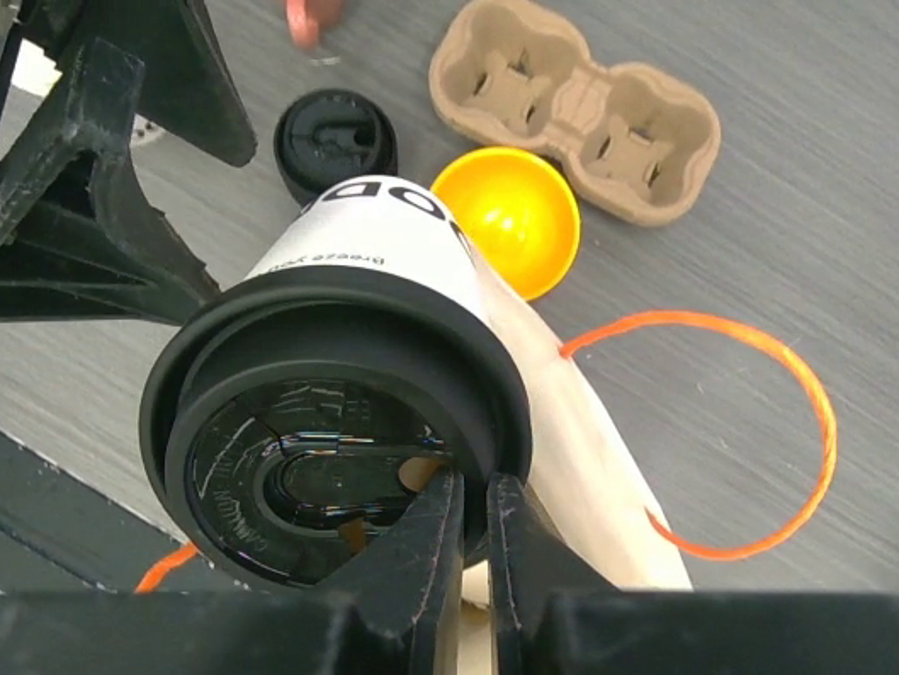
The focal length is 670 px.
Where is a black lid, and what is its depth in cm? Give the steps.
Location: (335, 136)
Edge pixels: (277, 159), (388, 121)
Apparent span = √((388 − 277)² + (159 − 121)²) = 117 px
Physical span ≈ 8.5 cm
Depth = focal length × physical span ÷ apparent span = 670 × 8.5 ÷ 117 = 48.7 cm
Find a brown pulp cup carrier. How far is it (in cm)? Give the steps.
Location: (515, 80)
Edge pixels: (444, 39), (705, 177)
Apparent span = √((705 − 444)² + (177 − 39)²) = 295 px
Physical span ≈ 21.3 cm
Depth = focal length × physical span ÷ apparent span = 670 × 21.3 ÷ 295 = 48.4 cm
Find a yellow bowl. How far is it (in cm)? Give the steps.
Location: (512, 203)
Edge pixels: (472, 151), (566, 271)
Apparent span = √((566 − 472)² + (271 − 151)²) = 152 px
Physical span ≈ 10.8 cm
Depth = focal length × physical span ÷ apparent span = 670 × 10.8 ÷ 152 = 47.6 cm
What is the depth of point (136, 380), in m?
0.504
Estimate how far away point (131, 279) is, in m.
0.192
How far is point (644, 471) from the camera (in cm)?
53.5
